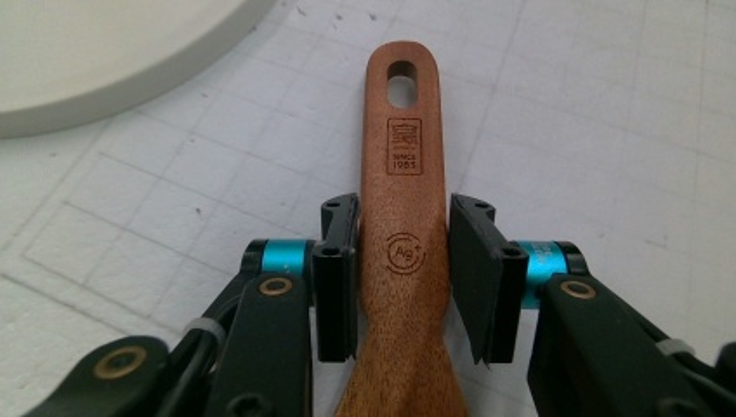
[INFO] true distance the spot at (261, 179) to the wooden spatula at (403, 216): 2.2 inches
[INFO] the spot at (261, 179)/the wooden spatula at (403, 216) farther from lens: the spot at (261, 179)
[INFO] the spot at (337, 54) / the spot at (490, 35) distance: 2.4 inches
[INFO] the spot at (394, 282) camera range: 3.4 inches
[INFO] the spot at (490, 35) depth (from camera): 6.0 inches
